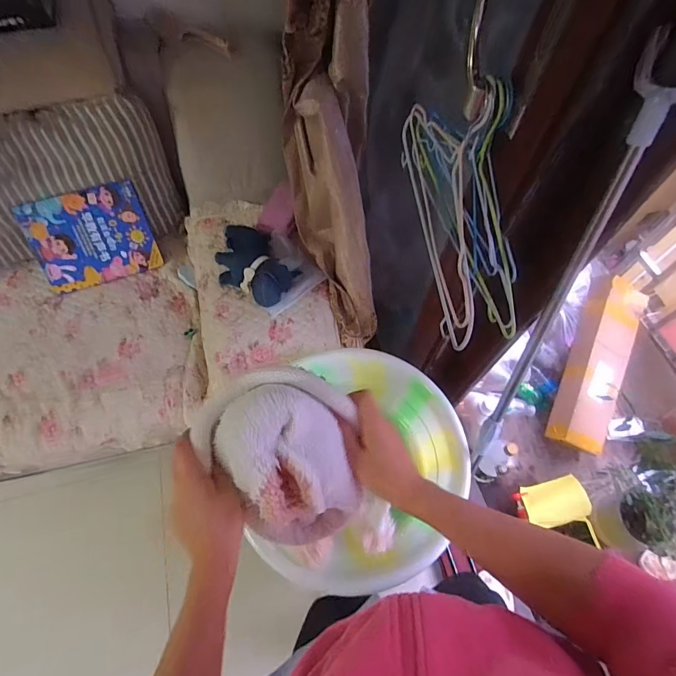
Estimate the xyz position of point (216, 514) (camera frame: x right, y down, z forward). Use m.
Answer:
(-0.120, 0.173, 0.385)

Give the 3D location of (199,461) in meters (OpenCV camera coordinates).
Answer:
(-0.142, 0.127, 0.402)

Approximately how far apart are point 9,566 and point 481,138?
161.9cm

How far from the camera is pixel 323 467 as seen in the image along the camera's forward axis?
14.89 inches

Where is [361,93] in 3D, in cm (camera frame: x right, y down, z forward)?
(5.4, -55.4, 88.5)

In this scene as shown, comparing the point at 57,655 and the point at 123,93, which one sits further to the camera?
the point at 57,655

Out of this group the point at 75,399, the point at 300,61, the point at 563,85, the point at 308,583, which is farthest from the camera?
the point at 75,399

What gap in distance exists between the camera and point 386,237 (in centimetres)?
123.9

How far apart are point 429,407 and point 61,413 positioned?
871mm

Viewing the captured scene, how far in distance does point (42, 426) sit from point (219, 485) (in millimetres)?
789

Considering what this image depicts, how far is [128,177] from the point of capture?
106.2 centimetres

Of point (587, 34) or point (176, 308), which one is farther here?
point (176, 308)

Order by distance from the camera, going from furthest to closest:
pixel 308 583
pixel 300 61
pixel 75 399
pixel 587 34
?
pixel 75 399, pixel 300 61, pixel 308 583, pixel 587 34

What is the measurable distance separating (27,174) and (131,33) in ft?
1.516

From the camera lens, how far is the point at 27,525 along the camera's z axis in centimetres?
114.3

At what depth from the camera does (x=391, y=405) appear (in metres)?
0.942

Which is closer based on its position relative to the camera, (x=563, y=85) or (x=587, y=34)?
(x=587, y=34)

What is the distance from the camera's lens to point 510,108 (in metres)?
0.440

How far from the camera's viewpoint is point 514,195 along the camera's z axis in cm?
48.6

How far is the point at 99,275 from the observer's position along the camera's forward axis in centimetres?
110.0

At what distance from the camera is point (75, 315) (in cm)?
104.9

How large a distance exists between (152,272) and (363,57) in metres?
0.775

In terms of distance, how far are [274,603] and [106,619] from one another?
79.8 centimetres
